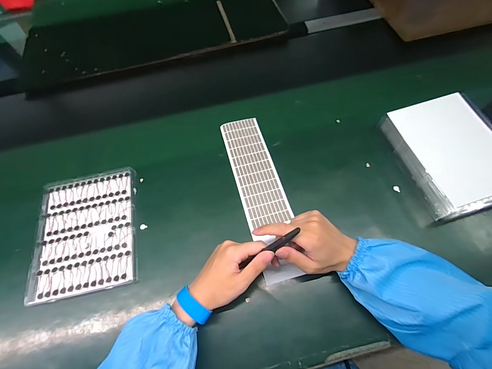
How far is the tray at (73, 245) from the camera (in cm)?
43.6
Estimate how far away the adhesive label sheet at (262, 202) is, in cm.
46.1
